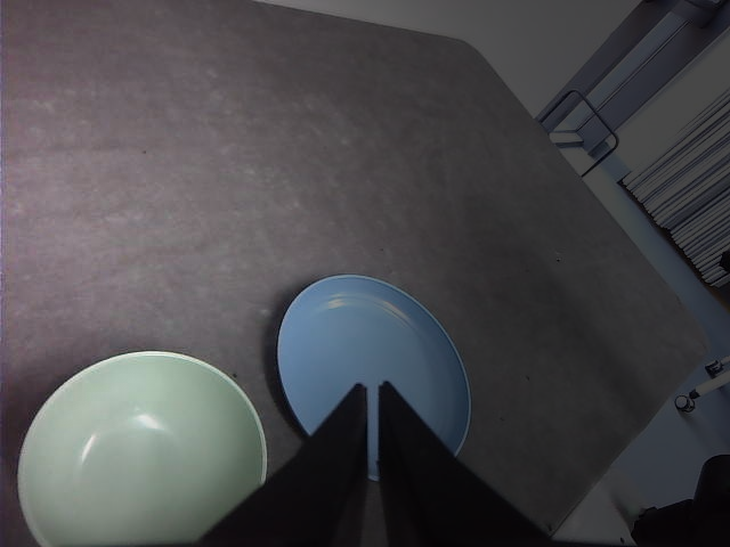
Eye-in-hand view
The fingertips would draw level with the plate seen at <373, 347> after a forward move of 0.342 m.
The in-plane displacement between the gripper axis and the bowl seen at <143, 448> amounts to 0.160 m left and 0.168 m down.
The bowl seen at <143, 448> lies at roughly 0.360 m from the camera.
